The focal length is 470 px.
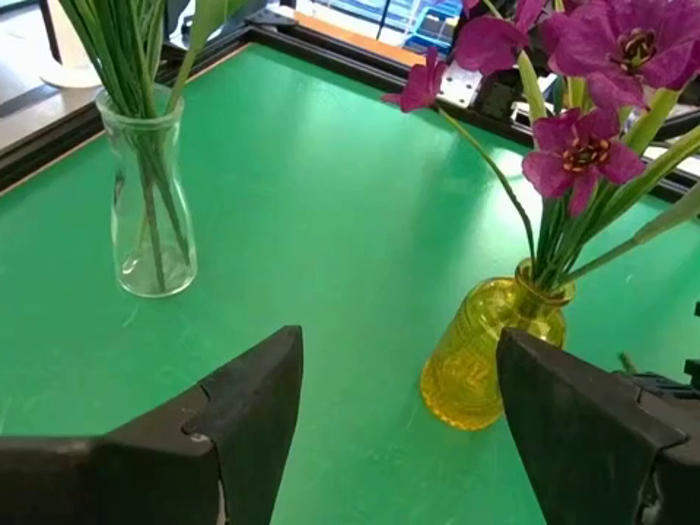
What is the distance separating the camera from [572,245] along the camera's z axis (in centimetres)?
22.1

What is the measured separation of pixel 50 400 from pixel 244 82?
1.470 ft

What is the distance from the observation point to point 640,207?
60.5cm

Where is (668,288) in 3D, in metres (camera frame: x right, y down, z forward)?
(0.339, 0.027, 0.502)

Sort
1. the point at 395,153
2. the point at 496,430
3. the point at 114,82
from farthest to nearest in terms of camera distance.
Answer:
the point at 395,153 → the point at 496,430 → the point at 114,82

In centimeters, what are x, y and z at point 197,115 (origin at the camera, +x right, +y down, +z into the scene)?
(-16.9, -16.3, 52.3)

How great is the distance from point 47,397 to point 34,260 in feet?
0.384

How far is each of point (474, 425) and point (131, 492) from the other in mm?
318

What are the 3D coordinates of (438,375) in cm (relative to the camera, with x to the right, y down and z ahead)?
(5.9, 7.6, 31.8)

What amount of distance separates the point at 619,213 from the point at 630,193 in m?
0.012

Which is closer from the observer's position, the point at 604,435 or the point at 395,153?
the point at 604,435

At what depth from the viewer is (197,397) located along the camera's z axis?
0.069 metres

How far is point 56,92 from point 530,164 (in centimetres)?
240.8

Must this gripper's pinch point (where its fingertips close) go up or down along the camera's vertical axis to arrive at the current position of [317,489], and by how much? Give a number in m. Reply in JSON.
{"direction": "down", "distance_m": 0.116}

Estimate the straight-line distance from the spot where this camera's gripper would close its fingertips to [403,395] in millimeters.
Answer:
243

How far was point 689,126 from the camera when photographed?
0.566 metres

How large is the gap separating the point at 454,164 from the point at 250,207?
267 mm

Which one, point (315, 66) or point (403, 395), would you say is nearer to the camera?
point (403, 395)

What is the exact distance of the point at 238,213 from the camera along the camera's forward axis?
1.412 feet

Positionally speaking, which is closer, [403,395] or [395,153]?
[403,395]

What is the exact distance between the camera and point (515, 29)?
0.151m

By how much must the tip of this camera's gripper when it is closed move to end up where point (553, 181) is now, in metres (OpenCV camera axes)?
(0.051, -0.044, 0.030)

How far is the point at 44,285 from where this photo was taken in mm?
333

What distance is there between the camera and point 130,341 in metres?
0.319

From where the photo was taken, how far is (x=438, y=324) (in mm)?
393

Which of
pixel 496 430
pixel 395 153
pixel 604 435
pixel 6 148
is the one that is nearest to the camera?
pixel 604 435

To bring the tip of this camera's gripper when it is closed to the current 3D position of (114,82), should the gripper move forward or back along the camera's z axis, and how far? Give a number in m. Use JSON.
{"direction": "forward", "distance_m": 0.129}
